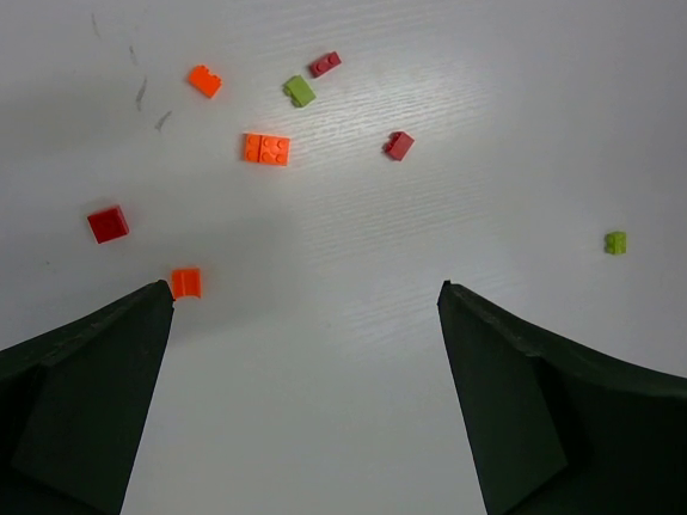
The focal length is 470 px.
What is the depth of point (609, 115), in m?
0.324
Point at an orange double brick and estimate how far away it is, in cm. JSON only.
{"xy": [264, 148], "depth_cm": 26.3}
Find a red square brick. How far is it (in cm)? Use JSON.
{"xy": [108, 224], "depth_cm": 25.4}
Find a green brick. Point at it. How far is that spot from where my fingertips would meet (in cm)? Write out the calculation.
Where the fingertips would meet: pixel (303, 293), depth ≈ 14.9 cm
Green brick: pixel (300, 91), depth ≈ 26.6 cm
Ahead = object depth - fingertip depth = 26.6 - 14.9 = 11.7 cm
Right of the fingertips ≈ -0.7 cm
Down from the fingertips ≈ -10.0 cm
Straight-line distance = sqrt(ahead^2 + right^2 + down^2) = sqrt(11.7^2 + (-0.7)^2 + (-10.0)^2) = 15.4 cm
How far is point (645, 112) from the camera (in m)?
0.331
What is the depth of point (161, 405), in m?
0.291
